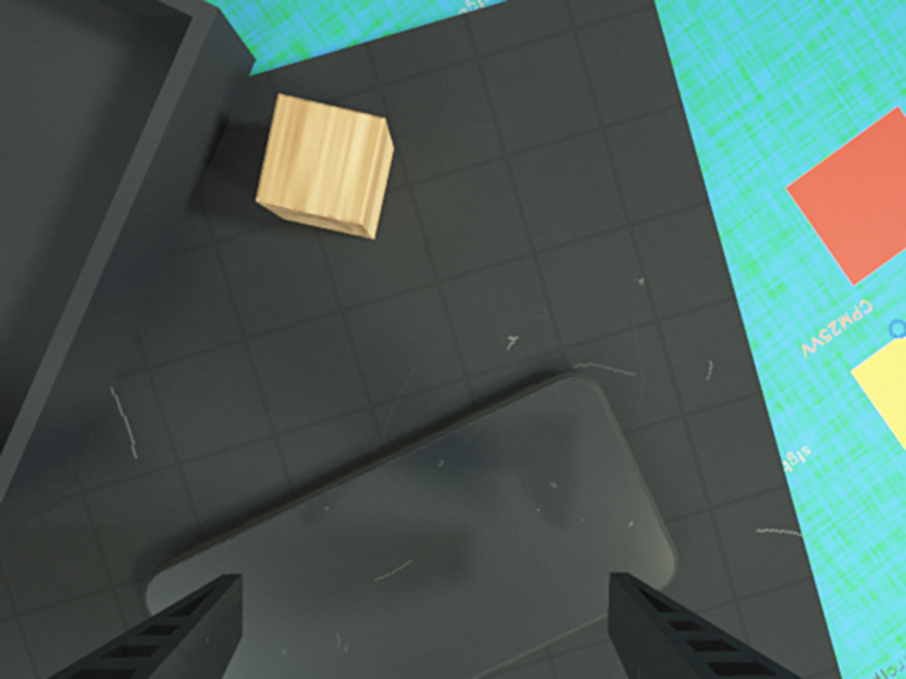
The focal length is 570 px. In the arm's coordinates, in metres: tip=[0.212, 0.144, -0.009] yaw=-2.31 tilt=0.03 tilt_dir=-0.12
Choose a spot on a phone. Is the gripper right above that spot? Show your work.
Phone: at (442, 548)
Where the gripper would land: (430, 544)
Gap right in the image ≈ 0.004 m
Gap up in the image ≈ -0.002 m
Image right, in the arm's axes = (cos(yaw), sin(yaw)) = (cos(-2.31), sin(-2.31)) = (-0.674, -0.739)
Image up, in the arm's axes = (-sin(yaw), cos(yaw)) = (0.739, -0.674)
Move = gap right · image right + gap up · image up = 0.004 · (-0.674, -0.739) + (-0.002) · (0.739, -0.674) = (-0.004, -0.002) m
New position = tip + move = (0.212, 0.144) + (-0.004, -0.002) = (0.208, 0.142) m
Length of the move = √((-0.004)² + (-0.002)²) = 0.004 m
Lined up (within 0.02 m)? 0.004 < 0.02, so yes
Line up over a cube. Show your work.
Cube: at (326, 166)
Where the gripper would land: (430, 544)
Gap right in the image ≈ -0.028 m
Gap up in the image ≈ 0.107 m
Image right, in the arm's axes = (cos(yaw), sin(yaw)) = (cos(-2.31), sin(-2.31)) = (-0.674, -0.739)
Image up, in the arm's axes = (-sin(yaw), cos(yaw)) = (0.739, -0.674)
Move = gap right · image right + gap up · image up = -0.028 · (-0.674, -0.739) + 0.107 · (0.739, -0.674) = (0.098, -0.051) m
New position = tip + move = (0.212, 0.144) + (0.098, -0.051) = (0.310, 0.093) m
Length of the move = √(0.098² + (-0.051)²) = 0.110 m
Already lined up (within 0.02 m)? 0.110 ≥ 0.02, so no
